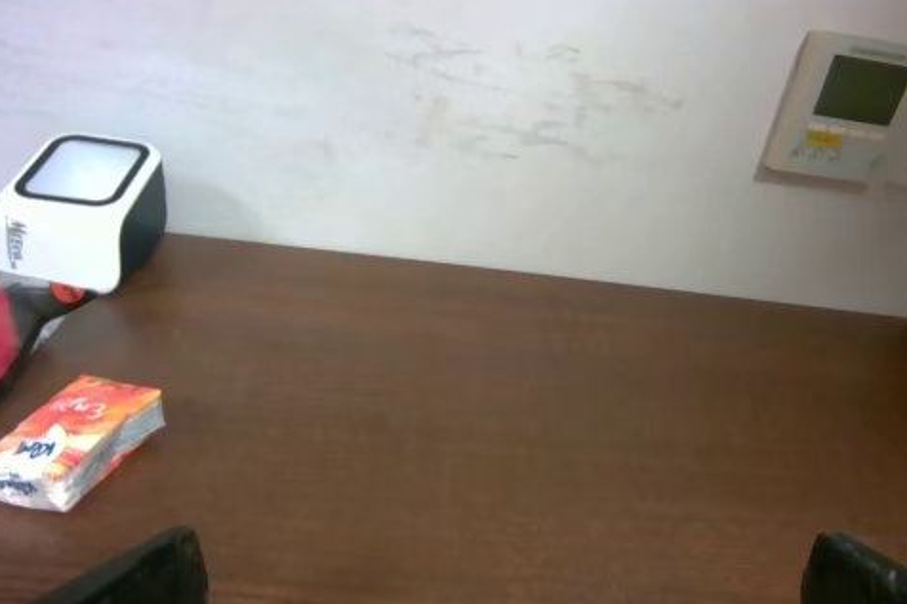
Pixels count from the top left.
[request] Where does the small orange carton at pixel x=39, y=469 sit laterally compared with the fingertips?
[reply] Roughly 214 millimeters left for the small orange carton at pixel x=39, y=469.
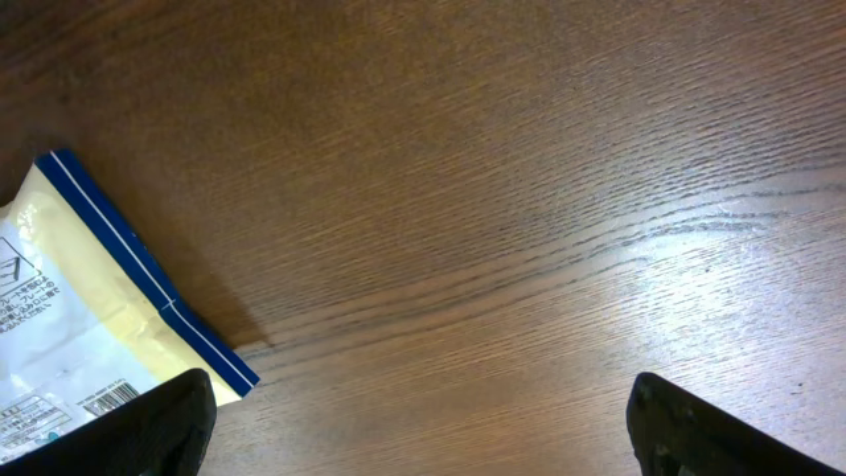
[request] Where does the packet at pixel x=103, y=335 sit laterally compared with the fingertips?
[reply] Roughly 154 millimeters left for the packet at pixel x=103, y=335.
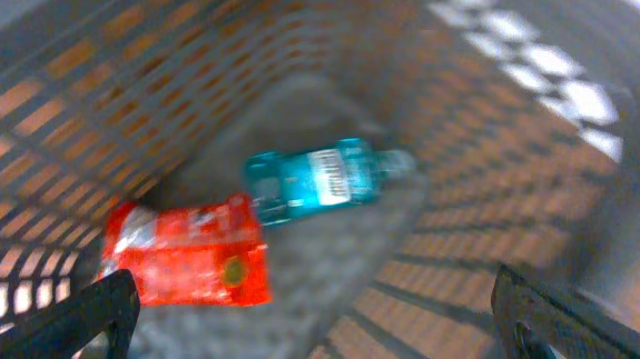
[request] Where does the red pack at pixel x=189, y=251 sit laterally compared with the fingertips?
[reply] Roughly 122 millimeters left for the red pack at pixel x=189, y=251.
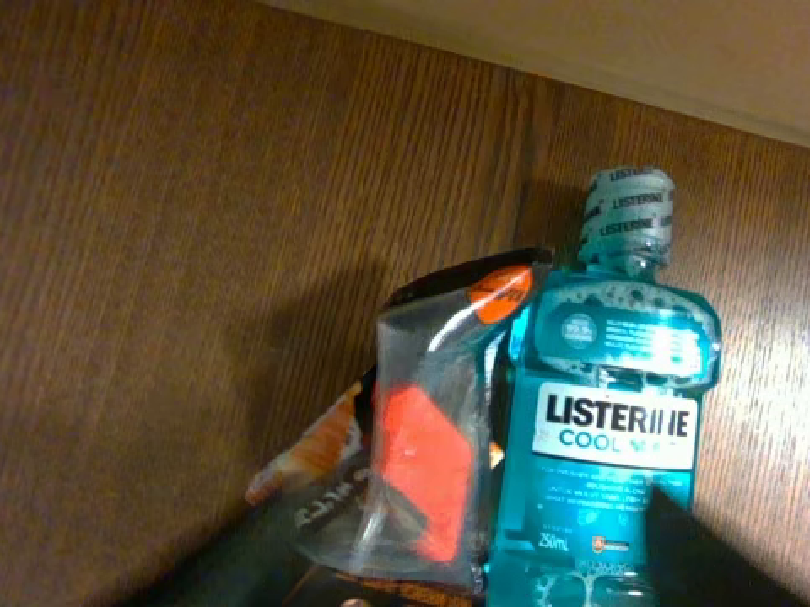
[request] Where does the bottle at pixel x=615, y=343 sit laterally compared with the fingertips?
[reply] Roughly 50 millimeters right for the bottle at pixel x=615, y=343.
